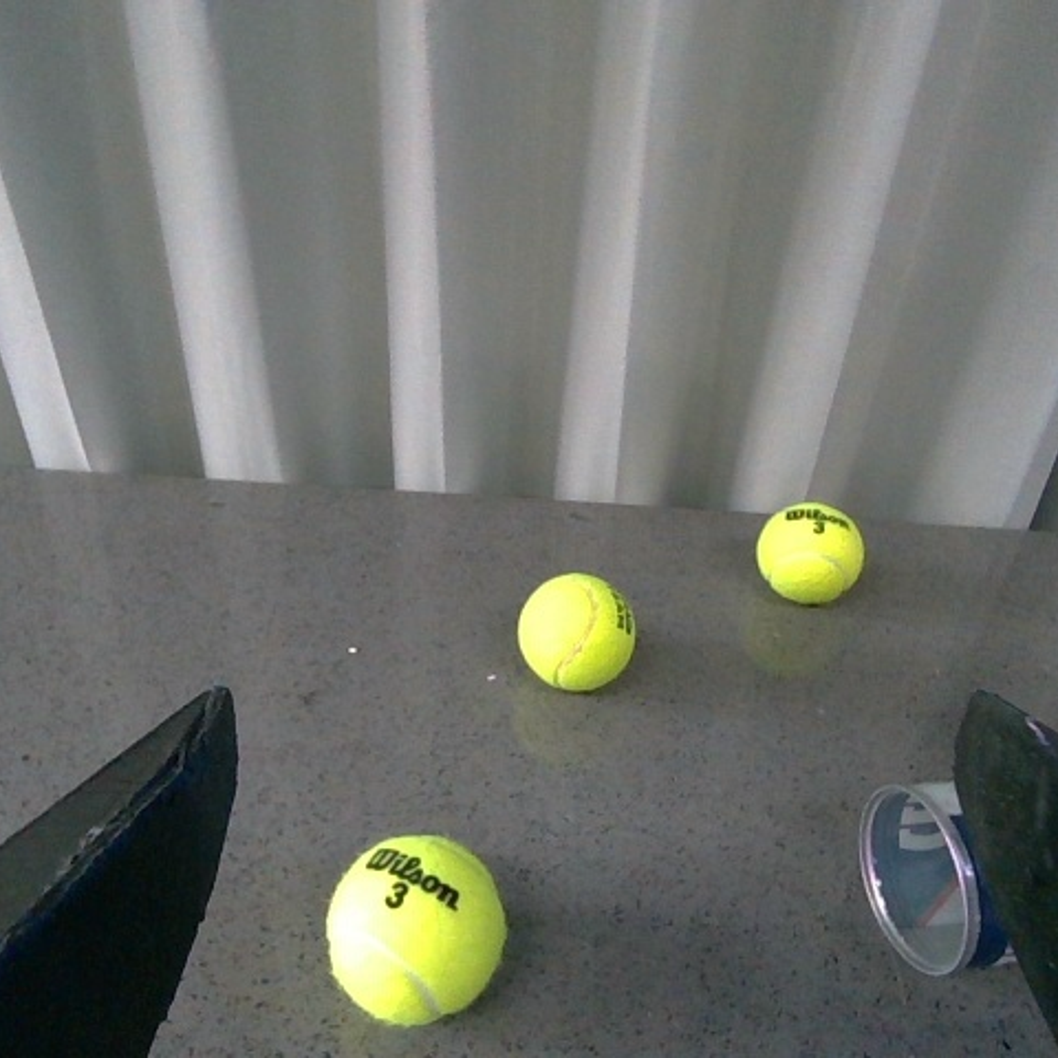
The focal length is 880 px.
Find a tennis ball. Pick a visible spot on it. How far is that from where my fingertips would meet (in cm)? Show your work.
Where the fingertips would meet: pixel (585, 727), depth ~ 10.2 cm
Tennis ball: pixel (417, 926), depth ~ 31.0 cm
Forward = object depth - fingertip depth = 31.0 - 10.2 = 20.8 cm
Right of the fingertips ~ -4.1 cm
Down from the fingertips ~ 11.5 cm
Straight-line distance = sqrt(forward**2 + right**2 + down**2) = sqrt(20.8**2 + (-4.1)**2 + 11.5**2) = 24.1 cm
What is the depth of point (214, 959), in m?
0.353
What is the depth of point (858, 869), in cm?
40.9
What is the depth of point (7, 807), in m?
0.413
